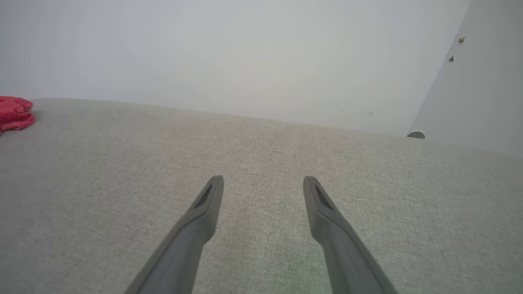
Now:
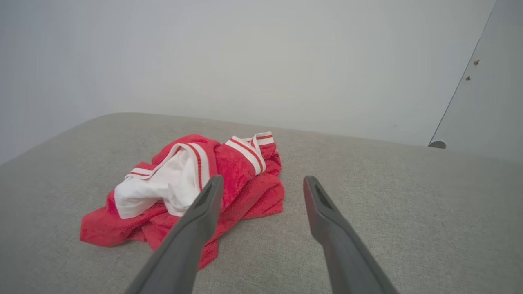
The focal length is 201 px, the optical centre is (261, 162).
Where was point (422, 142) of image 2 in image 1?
[400, 132]
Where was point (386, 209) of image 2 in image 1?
[360, 233]
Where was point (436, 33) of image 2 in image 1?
[419, 0]
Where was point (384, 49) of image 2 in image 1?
[359, 19]
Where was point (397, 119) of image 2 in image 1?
[373, 106]
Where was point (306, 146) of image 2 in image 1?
[258, 138]
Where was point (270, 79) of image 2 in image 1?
[226, 56]
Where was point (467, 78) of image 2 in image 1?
[450, 59]
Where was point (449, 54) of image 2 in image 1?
[433, 27]
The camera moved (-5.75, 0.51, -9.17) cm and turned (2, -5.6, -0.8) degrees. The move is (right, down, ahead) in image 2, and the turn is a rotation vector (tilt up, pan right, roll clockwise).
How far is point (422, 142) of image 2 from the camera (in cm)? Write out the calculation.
Same point in image 1: (400, 132)
Lens distortion: small
Without the rotation = (400, 132) rotated by (-2, 5.6, 0.8) degrees = (431, 139)
Disparity in x = 431 - 422 = 9 px, too small to triangulate
Depth ≈ 53.7 cm
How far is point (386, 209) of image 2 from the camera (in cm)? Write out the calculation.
Same point in image 1: (360, 233)
Lens distortion: small
Without the rotation = (360, 233) rotated by (-2, 5.6, 0.8) degrees = (386, 247)
Disparity in y = 247 - 209 = 38 px
Pixels from centre = 247 - 162 = 85 px
Depth = (focal length × move down - pixels from centre × move ahead) / disparity = (201 × 0.51 - 85 × (-9.17)) / 38 = (102.51 - (-779.45)) / 38 = 881.96 / 38 = 23.2 cm
